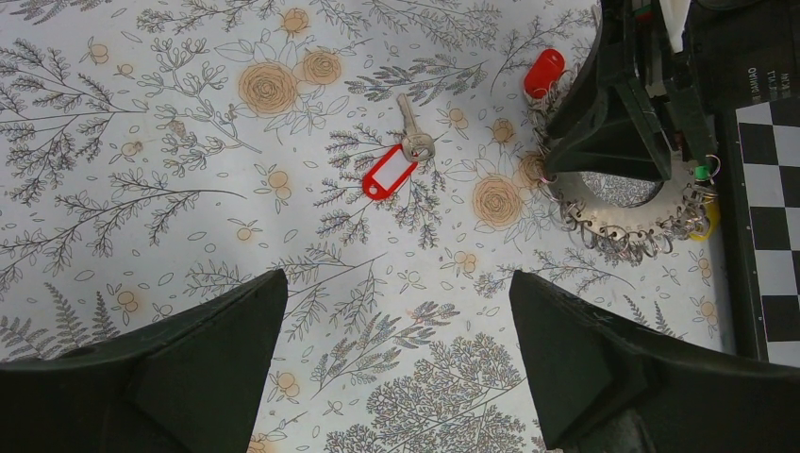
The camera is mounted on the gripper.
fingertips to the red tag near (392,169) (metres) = 0.152
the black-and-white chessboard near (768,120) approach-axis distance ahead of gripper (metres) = 0.210
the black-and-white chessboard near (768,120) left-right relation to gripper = right
